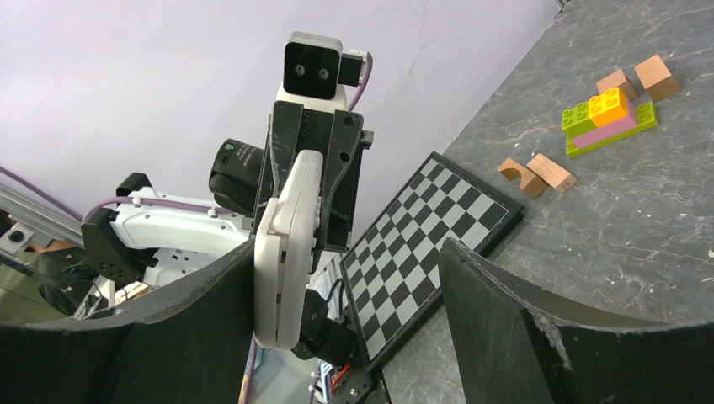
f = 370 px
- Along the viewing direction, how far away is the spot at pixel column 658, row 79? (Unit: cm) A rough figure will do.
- 40 cm
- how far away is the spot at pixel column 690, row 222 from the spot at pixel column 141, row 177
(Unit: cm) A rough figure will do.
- 58 cm
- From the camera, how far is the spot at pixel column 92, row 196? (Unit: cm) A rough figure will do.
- 75 cm
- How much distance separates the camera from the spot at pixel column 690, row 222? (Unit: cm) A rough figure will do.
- 31 cm
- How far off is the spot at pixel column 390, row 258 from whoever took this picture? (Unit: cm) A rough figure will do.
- 64 cm
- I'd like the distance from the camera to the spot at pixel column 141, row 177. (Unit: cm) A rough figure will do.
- 45 cm
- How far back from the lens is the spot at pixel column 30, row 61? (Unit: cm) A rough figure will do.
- 65 cm
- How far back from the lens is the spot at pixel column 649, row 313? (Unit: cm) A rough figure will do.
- 30 cm
